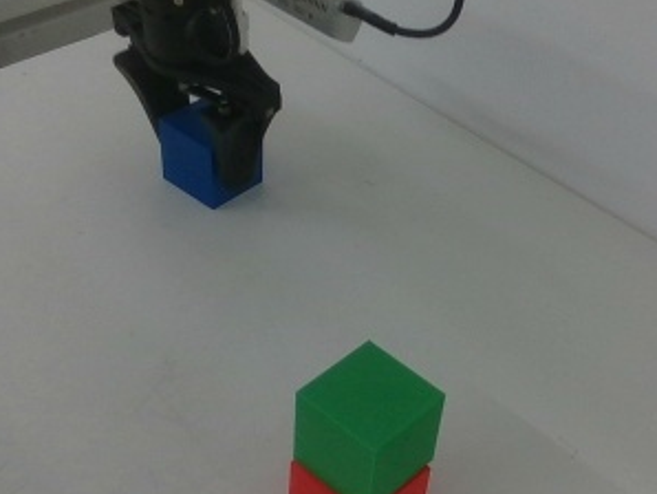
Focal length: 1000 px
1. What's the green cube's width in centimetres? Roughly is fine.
7 cm
